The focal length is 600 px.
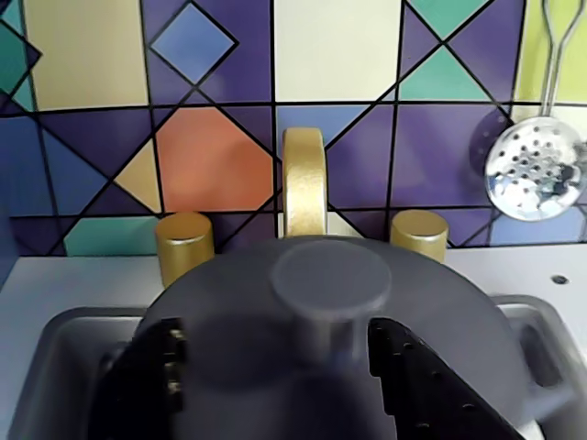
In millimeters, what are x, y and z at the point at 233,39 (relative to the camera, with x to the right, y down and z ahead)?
(-39, -85, 285)

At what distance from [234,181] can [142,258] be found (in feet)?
0.25

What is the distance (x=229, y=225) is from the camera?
1.107ft

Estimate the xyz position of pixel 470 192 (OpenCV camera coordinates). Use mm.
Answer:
(86, -13, 333)

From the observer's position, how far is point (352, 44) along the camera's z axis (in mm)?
289

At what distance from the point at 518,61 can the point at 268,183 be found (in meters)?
0.14

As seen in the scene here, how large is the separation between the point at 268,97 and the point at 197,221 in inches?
2.97

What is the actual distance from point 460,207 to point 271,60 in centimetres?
13.4

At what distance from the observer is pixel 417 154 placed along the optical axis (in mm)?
319

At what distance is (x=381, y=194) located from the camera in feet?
1.09

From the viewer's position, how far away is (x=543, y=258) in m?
0.35

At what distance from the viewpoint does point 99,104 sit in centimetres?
30.0

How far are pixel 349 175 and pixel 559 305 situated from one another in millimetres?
130

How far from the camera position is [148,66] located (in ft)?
0.95

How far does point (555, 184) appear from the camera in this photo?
1.035 feet

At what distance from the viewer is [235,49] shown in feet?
0.94

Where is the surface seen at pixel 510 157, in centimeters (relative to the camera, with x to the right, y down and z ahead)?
(10.2, -3.1, 30.8)

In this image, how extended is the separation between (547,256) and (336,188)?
0.13 meters
